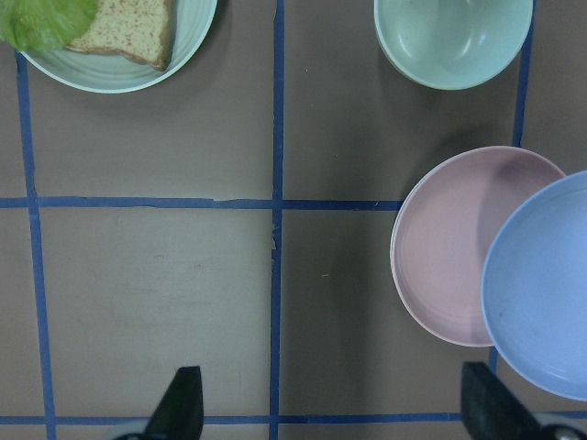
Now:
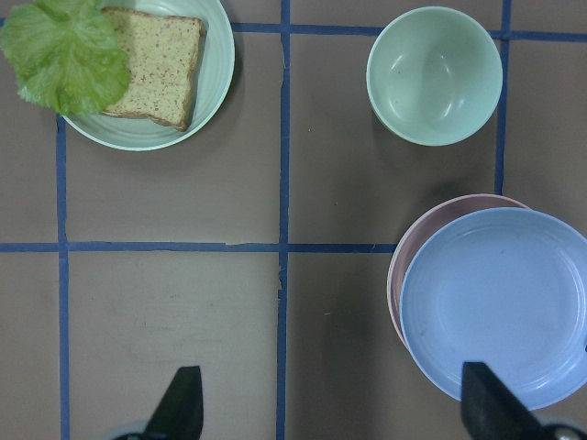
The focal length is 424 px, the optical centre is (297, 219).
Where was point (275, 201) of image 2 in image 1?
[268, 152]
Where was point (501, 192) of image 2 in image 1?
[520, 142]
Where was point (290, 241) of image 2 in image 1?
[284, 197]
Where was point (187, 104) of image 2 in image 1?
[165, 39]
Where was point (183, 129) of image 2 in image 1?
[162, 68]
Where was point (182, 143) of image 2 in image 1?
[160, 84]
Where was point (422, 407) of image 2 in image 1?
[422, 371]
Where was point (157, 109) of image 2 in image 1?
[130, 44]
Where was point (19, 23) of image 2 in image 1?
out of view
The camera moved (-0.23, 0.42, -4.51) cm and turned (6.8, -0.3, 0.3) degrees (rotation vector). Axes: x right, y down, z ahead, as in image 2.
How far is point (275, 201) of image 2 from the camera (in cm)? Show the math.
Match in image 1: (268, 152)
Lens distortion: small
Corrected for the turn = (268, 152) rotated by (-6.8, 0.3, -0.3) degrees = (270, 203)
Parallax in x = 270 - 275 = -5 px, too small to triangulate
Depth by eye ~ 47.2 cm
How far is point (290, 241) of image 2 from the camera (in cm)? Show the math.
Match in image 1: (284, 197)
Lens distortion: small
Corrected for the turn = (284, 197) rotated by (-6.8, 0.3, -0.3) degrees = (286, 247)
Parallax in y = 247 - 241 = 6 px, too small to triangulate
Depth by eye ~ 47.5 cm
